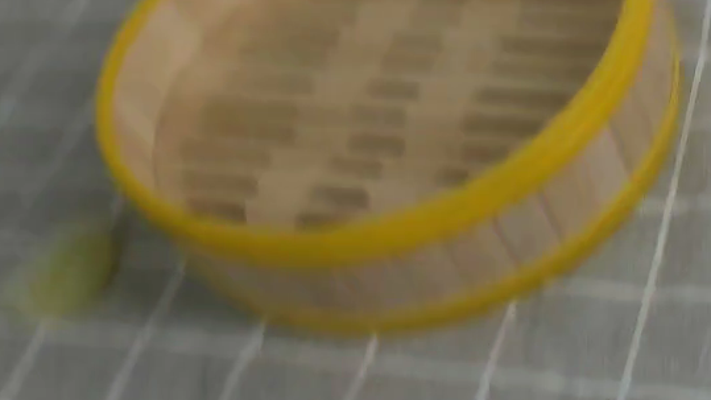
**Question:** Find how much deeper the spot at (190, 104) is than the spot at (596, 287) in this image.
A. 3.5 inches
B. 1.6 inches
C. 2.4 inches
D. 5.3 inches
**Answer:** A

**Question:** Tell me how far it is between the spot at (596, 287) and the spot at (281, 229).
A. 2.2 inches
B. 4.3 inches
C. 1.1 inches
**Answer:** B

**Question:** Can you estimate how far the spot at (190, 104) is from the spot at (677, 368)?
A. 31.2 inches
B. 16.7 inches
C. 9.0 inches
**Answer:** C

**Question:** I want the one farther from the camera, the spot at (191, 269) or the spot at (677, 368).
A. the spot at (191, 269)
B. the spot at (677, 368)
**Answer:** A

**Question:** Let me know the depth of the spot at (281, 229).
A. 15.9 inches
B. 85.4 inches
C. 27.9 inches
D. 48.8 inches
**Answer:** A

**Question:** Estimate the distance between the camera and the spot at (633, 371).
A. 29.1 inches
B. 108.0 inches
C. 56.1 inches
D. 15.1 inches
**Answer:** D

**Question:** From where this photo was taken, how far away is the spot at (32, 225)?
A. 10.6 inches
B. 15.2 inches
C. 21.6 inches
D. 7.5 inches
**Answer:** C

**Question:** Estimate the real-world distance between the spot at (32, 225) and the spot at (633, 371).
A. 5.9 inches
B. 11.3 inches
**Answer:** B

